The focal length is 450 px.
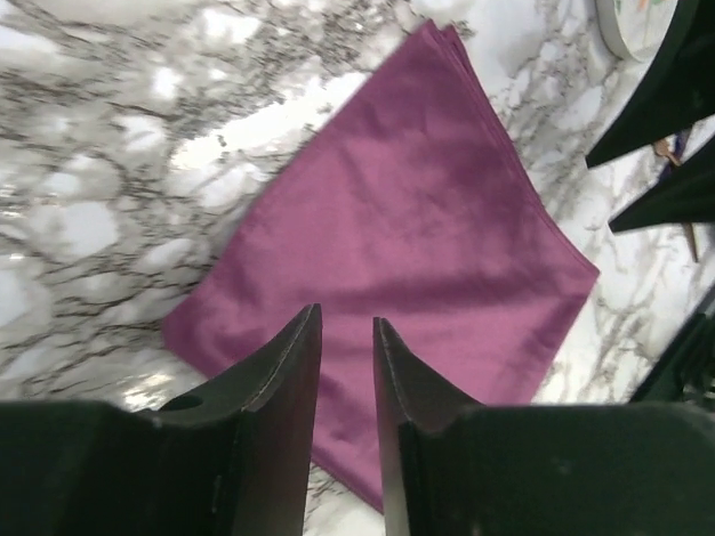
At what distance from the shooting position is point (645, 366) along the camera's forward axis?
18.34 inches

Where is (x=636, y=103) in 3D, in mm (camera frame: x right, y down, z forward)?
(171, -101, 270)

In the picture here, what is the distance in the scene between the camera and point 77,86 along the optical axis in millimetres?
172

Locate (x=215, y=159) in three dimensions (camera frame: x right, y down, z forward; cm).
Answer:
(-6.4, -4.9, 20.3)

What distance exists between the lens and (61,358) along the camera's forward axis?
174mm

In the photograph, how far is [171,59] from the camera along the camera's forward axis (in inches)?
7.47

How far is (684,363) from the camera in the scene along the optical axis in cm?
51.0

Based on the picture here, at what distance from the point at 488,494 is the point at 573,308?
0.361 meters

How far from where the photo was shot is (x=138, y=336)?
189mm

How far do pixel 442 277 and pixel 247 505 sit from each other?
0.759 feet

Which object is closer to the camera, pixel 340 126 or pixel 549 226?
pixel 340 126

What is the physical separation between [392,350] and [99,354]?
0.136m

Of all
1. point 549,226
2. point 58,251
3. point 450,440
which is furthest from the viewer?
point 549,226

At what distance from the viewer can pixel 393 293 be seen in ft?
0.857

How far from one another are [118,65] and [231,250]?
87 mm

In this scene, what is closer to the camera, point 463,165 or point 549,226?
point 463,165

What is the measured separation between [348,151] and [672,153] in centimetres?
40.2

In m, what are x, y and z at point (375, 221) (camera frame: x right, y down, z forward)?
(0.010, -0.026, 0.253)

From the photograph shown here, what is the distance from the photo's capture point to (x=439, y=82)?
0.889 feet

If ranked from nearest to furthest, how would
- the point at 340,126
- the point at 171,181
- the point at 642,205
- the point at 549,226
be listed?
the point at 171,181, the point at 340,126, the point at 642,205, the point at 549,226

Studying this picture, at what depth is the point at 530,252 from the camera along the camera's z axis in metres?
0.334

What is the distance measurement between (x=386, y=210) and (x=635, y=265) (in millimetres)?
317

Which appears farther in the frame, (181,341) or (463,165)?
(463,165)
